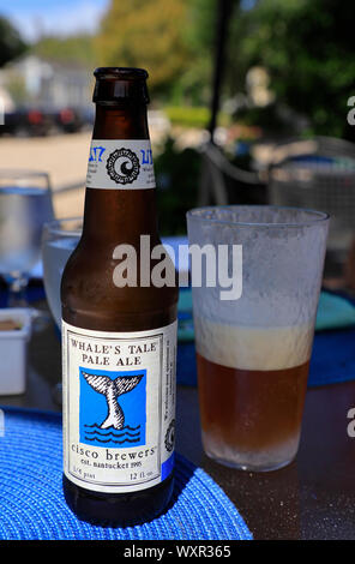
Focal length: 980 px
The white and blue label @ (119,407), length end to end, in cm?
roughly 8.1 centimeters
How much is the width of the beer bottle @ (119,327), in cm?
roughly 5.6 centimeters
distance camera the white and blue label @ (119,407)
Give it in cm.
roughly 49.2 centimeters
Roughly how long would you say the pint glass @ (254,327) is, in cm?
roughly 14.4 centimeters
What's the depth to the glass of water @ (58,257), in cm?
roughly 62.3 centimeters
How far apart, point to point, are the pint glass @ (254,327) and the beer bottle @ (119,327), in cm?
roughly 8.0 centimeters
